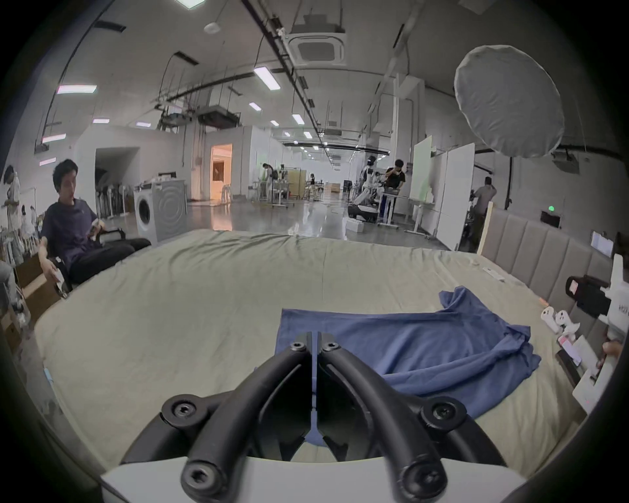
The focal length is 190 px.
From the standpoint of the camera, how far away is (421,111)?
4353mm

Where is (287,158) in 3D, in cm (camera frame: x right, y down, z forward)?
(-112.5, -389.0, 707.1)

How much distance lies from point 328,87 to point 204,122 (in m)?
4.745

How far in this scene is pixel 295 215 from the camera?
437.4cm

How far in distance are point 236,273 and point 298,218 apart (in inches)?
141.55

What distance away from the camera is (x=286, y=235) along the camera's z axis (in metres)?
1.020

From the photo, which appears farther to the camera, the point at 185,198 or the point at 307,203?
the point at 307,203

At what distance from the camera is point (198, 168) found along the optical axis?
604.8 cm

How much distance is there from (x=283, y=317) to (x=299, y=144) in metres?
7.833

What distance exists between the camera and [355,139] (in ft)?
22.408

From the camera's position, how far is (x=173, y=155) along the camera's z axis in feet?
17.331

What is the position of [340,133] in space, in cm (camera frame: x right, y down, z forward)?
(108.7, -500.9, 676.5)

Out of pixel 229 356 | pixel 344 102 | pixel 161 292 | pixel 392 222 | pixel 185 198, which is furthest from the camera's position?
pixel 344 102

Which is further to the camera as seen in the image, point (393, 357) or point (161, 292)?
point (161, 292)

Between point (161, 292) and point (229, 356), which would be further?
point (161, 292)

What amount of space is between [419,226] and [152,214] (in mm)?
5149

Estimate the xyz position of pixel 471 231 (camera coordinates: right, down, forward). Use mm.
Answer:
(4140, -547, 3773)

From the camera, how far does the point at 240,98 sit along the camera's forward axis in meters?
5.186

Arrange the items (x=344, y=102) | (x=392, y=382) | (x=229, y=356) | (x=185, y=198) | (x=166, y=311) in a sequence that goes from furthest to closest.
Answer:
(x=344, y=102) > (x=185, y=198) > (x=166, y=311) > (x=229, y=356) > (x=392, y=382)

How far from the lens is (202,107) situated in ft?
14.510

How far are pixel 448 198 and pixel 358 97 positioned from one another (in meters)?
5.564

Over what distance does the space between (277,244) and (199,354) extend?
0.647 m

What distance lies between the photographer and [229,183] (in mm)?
6610
